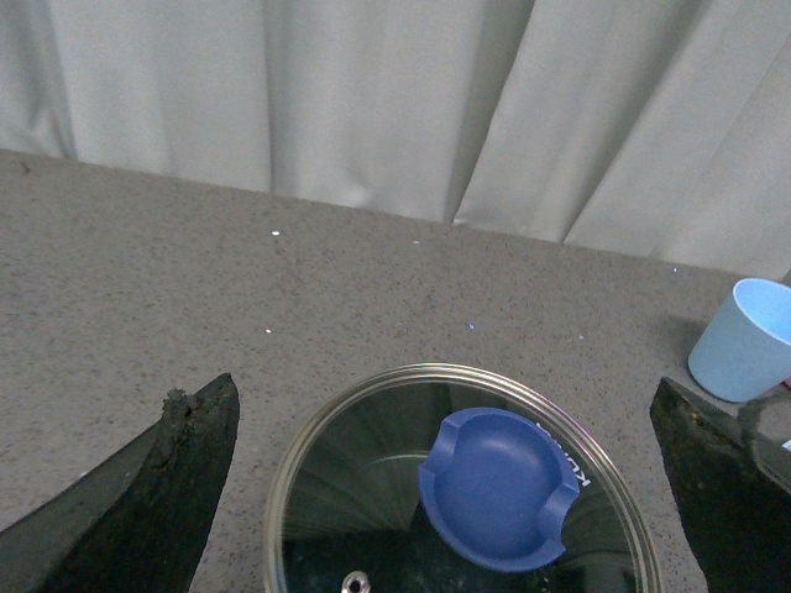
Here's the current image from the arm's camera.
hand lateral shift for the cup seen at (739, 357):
Right 26 centimeters
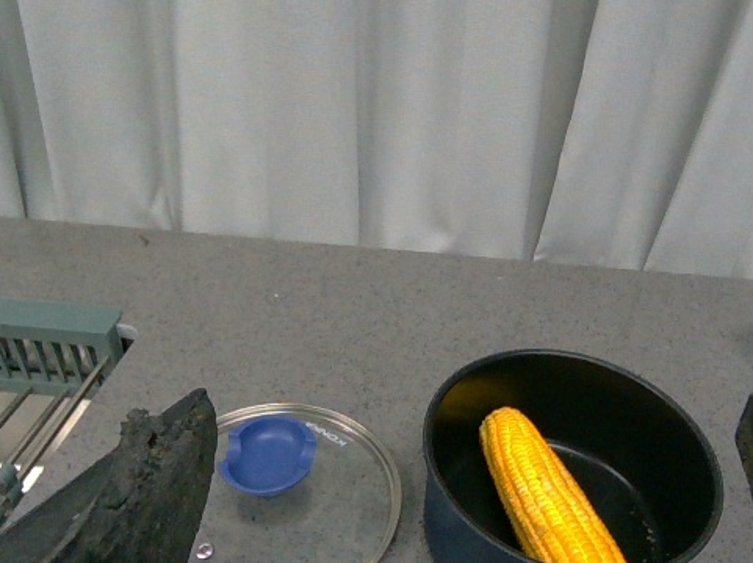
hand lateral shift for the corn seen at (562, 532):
Right 7 centimeters
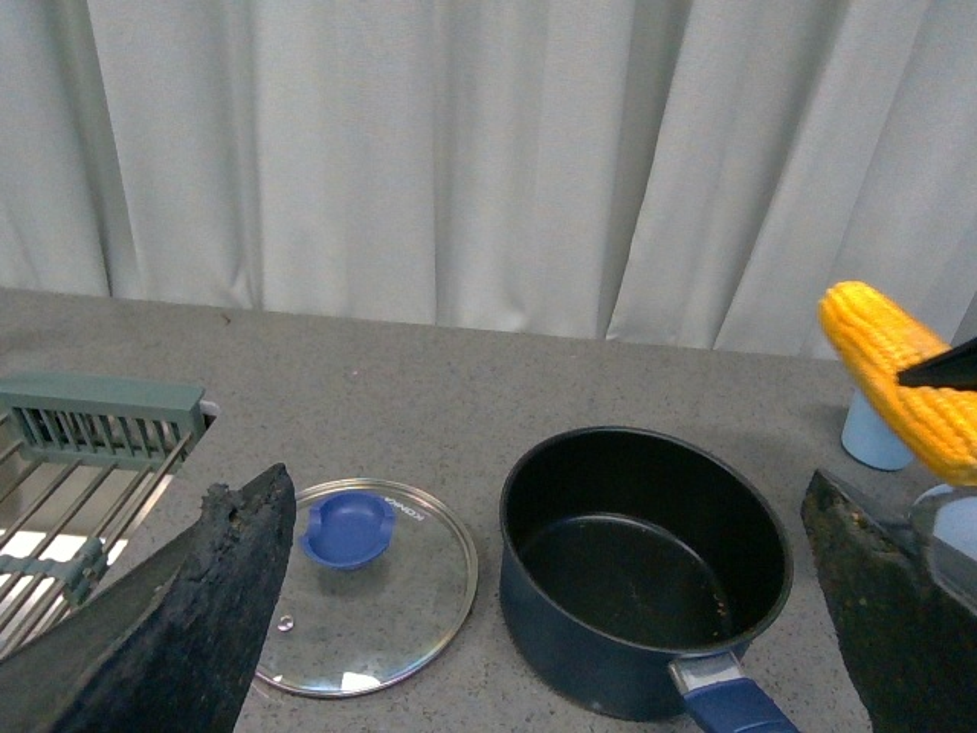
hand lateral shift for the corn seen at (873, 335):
Right 20 centimeters
